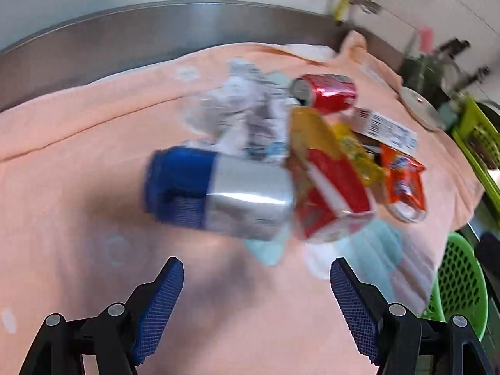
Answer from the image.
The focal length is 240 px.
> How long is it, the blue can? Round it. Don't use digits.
Eleven centimetres.
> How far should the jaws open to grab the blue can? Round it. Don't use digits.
Six centimetres.
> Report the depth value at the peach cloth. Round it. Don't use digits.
Sixteen centimetres.
